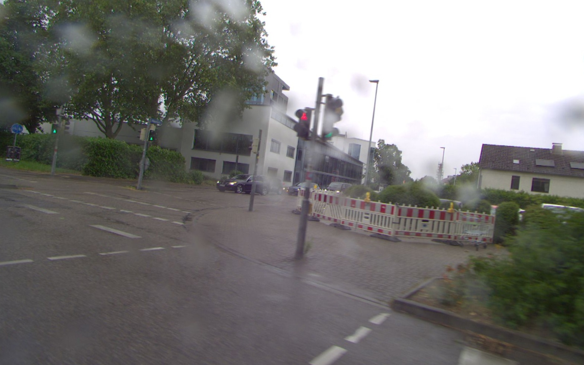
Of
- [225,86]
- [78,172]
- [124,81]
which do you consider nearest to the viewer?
[78,172]

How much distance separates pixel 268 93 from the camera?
3812cm

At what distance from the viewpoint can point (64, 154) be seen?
26.5m

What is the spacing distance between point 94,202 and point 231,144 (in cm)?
5134

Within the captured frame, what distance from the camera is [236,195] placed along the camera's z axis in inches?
972

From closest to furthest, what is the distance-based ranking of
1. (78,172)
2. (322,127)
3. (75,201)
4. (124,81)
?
(322,127) < (75,201) < (78,172) < (124,81)

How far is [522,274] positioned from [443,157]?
50767 millimetres

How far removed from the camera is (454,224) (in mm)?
11430

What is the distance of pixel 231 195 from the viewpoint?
24.4 meters

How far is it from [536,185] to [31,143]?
5786 cm

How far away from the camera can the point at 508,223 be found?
1246 cm

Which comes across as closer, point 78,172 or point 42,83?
point 78,172

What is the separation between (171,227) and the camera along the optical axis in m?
9.43

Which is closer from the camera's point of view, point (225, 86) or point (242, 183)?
point (242, 183)

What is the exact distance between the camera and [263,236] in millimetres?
9547

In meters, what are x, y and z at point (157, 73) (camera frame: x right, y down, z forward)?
(-10.99, -8.61, 30.96)

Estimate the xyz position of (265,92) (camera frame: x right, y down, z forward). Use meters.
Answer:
(-2.65, -8.89, 38.21)

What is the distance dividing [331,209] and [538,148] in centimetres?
5037

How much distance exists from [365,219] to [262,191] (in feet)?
44.0

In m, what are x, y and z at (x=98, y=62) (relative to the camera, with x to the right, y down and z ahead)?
(-14.44, -8.69, 28.66)

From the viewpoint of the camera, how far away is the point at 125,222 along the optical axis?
917 centimetres

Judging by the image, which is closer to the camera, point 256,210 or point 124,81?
point 256,210

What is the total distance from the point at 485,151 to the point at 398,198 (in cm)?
4409
